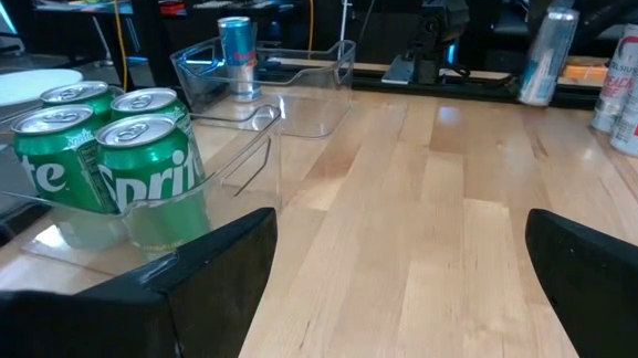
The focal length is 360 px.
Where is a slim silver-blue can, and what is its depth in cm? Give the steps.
Position in the image: (234, 25)
Endpoints: (233, 17), (247, 101)
Apparent size = √((247 − 233)² + (101 − 17)²) = 85 px
Physical size ≈ 12.9 cm
Depth = focal length × physical size / apparent size = 360 × 12.9 / 85 = 54.6 cm
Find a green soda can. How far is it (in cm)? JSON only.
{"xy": [148, 165], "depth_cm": 26.3}
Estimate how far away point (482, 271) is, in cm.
31.7
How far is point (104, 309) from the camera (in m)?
0.05
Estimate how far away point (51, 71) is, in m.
1.54
